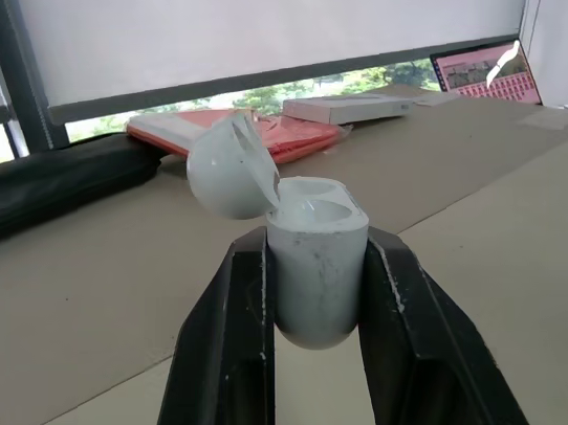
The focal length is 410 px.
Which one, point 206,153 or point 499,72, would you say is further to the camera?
point 499,72

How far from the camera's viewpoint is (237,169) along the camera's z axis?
0.072m

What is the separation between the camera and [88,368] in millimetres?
207

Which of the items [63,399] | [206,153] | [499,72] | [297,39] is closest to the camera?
[206,153]

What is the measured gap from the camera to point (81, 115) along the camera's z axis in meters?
0.633

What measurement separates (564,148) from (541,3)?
3.591 ft

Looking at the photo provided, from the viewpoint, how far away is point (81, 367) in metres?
0.208

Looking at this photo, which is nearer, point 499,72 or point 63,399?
point 63,399

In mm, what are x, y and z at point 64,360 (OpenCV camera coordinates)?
(-115, 78, 213)

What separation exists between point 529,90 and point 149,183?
1.118 meters

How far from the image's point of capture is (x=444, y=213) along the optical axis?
33.3 centimetres

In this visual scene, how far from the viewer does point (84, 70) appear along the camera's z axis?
0.631 metres

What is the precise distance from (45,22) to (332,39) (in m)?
0.533

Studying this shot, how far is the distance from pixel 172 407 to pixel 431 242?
26.9 centimetres

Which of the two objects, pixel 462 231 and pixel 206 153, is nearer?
pixel 206 153

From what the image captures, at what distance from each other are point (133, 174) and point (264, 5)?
1.712 feet

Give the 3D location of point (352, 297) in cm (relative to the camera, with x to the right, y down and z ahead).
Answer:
(1.3, 1.7, 8.0)

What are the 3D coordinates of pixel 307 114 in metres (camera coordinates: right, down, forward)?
(0.030, -0.127, 0.532)

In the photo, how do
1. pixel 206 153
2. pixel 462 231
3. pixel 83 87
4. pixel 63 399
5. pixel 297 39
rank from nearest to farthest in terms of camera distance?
pixel 206 153 → pixel 63 399 → pixel 462 231 → pixel 83 87 → pixel 297 39

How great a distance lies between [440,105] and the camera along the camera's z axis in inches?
25.57

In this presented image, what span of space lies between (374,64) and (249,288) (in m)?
0.922

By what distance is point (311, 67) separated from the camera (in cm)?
82.8

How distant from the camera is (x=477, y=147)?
0.470 meters
